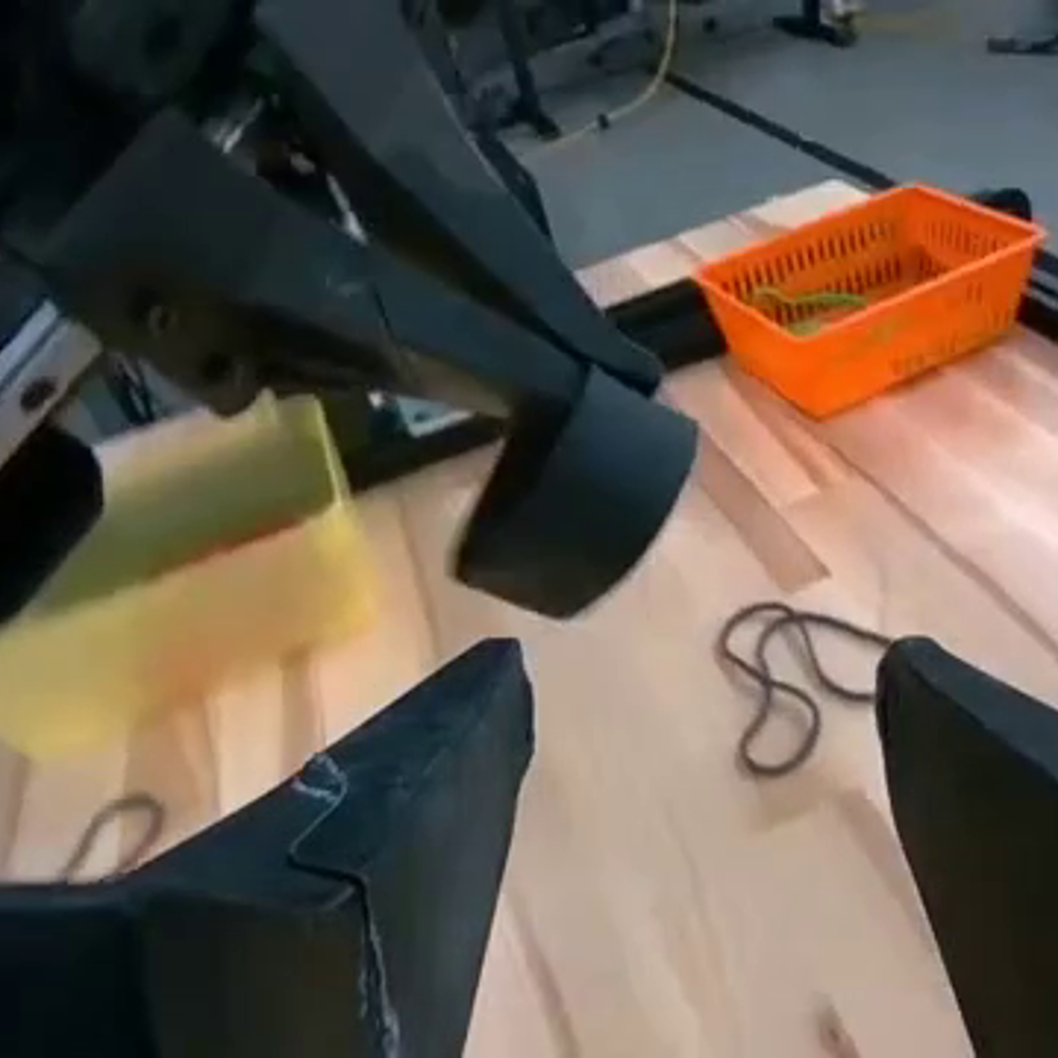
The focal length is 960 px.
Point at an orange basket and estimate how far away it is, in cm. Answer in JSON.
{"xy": [824, 348], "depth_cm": 45.6}
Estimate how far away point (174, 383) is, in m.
0.153
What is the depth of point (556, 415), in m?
0.141
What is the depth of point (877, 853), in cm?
30.0
